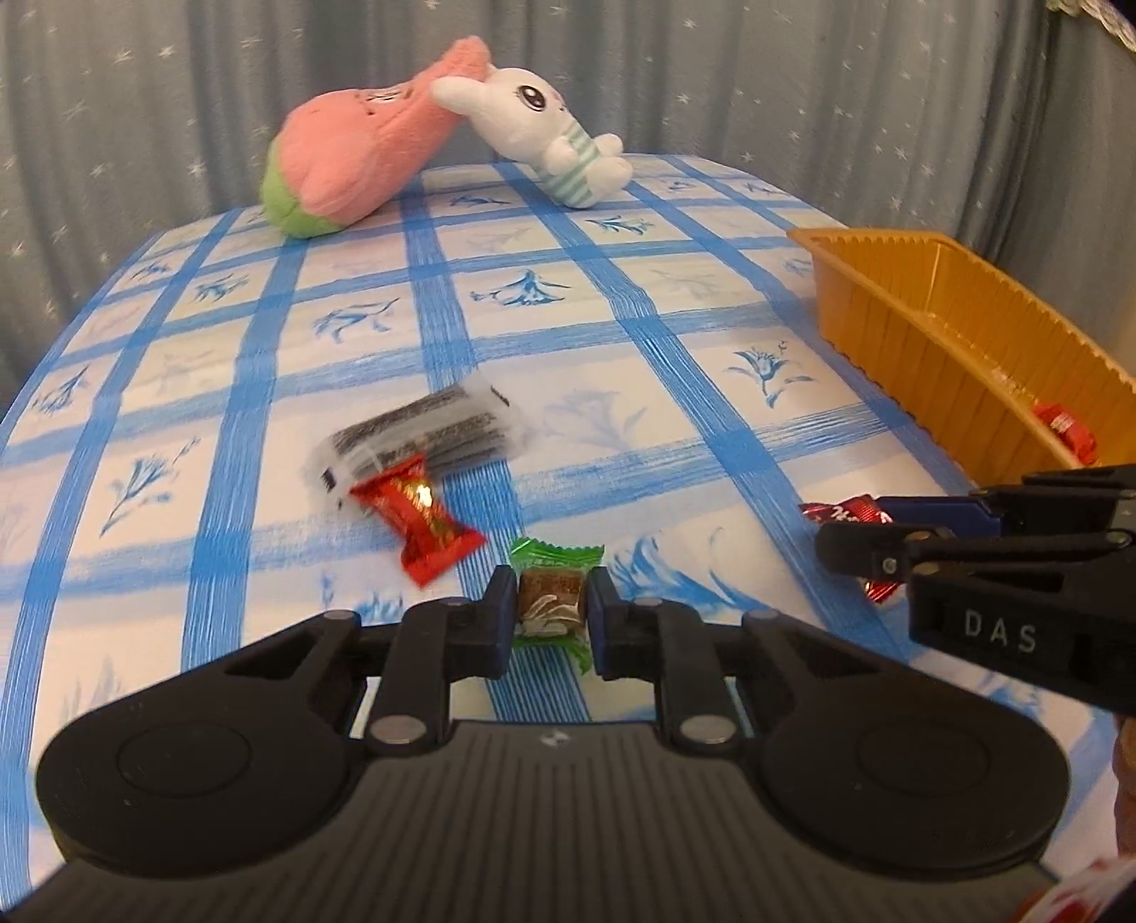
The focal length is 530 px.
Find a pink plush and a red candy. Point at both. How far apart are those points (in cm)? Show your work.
Pink plush: at (348, 148), depth ≈ 35.2 cm
Red candy: at (400, 495), depth ≈ 18.8 cm
Difference across the image ≈ 27.8 cm
Depth difference = 35.2 - 18.8 = 16.4 cm
Distance = sqrt(difference across the image^2 + depth difference^2) = sqrt(27.8^2 + 16.4^2) = 32.3 cm
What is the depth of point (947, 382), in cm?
21.4
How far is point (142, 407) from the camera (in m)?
0.25
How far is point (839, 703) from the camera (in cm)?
6.0
